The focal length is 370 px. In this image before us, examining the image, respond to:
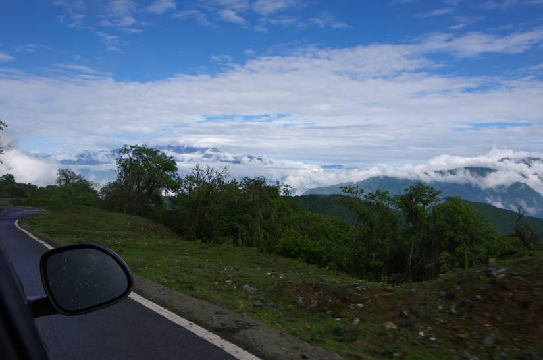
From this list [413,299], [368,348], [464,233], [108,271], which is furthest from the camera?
[464,233]

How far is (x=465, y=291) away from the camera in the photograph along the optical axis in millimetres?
5857

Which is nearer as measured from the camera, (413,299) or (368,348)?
(368,348)

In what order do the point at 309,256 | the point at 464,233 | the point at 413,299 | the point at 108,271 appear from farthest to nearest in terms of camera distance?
1. the point at 464,233
2. the point at 309,256
3. the point at 413,299
4. the point at 108,271

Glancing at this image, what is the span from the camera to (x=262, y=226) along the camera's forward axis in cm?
2625

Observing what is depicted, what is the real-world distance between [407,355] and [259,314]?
8.87 ft

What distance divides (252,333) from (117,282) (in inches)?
133

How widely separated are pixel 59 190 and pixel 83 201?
1499cm

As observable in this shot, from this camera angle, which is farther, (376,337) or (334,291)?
(334,291)

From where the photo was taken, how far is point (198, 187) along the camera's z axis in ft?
96.6

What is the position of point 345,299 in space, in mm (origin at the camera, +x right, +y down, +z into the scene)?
(1359, 2182, 6937)

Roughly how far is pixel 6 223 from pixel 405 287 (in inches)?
1129

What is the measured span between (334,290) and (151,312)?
3395mm

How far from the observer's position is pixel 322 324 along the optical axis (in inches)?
244

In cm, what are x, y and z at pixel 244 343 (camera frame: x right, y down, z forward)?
(-33, 200, 467)

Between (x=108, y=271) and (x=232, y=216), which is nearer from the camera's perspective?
(x=108, y=271)

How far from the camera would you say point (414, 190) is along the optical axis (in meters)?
25.6

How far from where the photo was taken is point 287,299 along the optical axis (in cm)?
759

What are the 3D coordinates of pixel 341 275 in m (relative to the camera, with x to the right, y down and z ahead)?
(2.62, 3.55, 14.07)

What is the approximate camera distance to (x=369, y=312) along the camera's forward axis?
6.31 meters

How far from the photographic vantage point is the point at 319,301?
7111 mm

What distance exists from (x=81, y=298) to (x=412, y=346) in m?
4.50

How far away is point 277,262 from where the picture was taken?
14194mm
